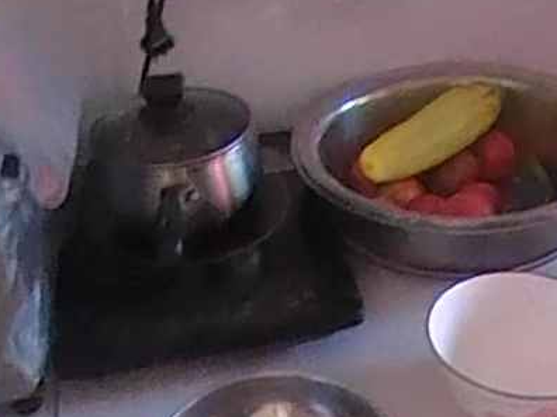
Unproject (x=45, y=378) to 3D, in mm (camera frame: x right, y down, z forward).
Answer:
(-207, 151, 722)

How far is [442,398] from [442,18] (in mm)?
500

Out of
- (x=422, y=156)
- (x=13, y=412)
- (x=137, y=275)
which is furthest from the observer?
(x=422, y=156)

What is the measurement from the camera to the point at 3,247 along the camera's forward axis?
642 mm

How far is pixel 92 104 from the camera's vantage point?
88.6 cm

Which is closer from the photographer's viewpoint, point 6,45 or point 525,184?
point 6,45

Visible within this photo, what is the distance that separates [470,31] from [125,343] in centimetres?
57.4

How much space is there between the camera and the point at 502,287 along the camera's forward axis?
0.706 m

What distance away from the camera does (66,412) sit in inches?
28.79

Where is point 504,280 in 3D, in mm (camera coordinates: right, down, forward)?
(202, 64, 715)

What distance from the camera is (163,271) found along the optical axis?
2.650 feet

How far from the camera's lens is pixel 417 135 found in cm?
90.2

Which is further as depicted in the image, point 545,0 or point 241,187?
point 545,0

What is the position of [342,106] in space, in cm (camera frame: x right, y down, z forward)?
(7.9, -12.7, 100.2)

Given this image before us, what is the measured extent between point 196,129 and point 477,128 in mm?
323

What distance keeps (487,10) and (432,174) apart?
0.227 m

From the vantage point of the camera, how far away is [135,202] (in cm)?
81.2

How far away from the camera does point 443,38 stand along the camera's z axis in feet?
3.284

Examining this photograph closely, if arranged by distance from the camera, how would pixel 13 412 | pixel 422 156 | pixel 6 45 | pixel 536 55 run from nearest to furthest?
pixel 6 45, pixel 13 412, pixel 422 156, pixel 536 55

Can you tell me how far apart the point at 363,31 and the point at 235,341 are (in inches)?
15.36

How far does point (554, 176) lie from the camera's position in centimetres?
101.1

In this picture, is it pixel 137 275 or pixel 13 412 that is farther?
pixel 137 275

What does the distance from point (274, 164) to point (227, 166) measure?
187 mm
